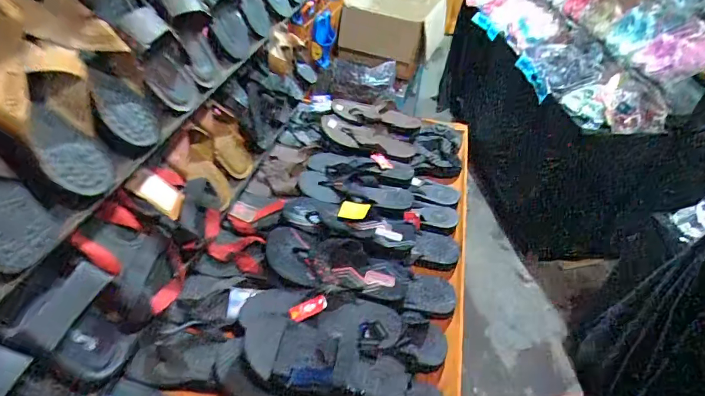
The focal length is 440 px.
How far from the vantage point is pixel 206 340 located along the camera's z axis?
73.6 centimetres

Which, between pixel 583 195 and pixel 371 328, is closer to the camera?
pixel 371 328

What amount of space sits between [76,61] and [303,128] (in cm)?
74.3

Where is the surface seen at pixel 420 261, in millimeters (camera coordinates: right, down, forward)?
(141, 132, 903)

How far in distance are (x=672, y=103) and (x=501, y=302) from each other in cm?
94.2

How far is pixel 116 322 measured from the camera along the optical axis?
60.7 centimetres

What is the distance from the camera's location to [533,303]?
181.5cm

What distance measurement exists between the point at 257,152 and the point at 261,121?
7.9cm

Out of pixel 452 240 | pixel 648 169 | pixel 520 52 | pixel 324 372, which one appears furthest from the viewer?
pixel 520 52

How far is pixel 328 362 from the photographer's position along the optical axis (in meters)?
0.652

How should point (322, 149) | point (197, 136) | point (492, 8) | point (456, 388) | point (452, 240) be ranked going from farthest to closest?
point (492, 8) → point (322, 149) → point (452, 240) → point (197, 136) → point (456, 388)

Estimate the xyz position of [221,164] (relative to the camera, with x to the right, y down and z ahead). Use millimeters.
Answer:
(-272, -70, 912)

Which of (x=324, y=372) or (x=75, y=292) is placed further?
(x=324, y=372)

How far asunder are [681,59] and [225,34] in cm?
141.5

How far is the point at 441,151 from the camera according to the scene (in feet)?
3.945

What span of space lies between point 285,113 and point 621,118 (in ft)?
3.852

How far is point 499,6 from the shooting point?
7.721 feet

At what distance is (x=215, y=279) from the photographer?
837 mm

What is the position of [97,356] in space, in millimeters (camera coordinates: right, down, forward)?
(-335, 208, 578)

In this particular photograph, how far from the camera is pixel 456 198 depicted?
3.487 feet

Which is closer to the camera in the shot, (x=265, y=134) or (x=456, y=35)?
(x=265, y=134)

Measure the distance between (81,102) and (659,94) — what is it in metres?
1.644

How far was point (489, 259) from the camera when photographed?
1.925 m
